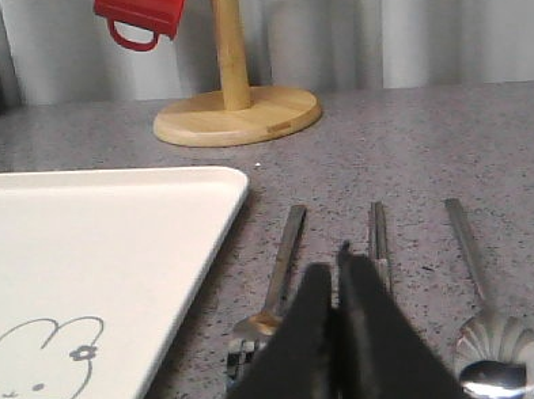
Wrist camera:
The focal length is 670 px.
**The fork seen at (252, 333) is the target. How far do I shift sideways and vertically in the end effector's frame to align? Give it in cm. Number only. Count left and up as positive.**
3.5, -10.4

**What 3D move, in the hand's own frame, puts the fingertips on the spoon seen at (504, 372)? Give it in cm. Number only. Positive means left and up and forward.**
-6.2, -10.1, 10.3

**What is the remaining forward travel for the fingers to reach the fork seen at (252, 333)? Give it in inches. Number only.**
5.0

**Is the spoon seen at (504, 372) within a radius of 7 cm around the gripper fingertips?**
no

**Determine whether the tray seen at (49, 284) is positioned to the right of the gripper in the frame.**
no

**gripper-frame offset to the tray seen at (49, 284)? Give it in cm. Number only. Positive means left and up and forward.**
14.9, -12.9, 20.1

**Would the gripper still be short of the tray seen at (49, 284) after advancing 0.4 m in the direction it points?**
no

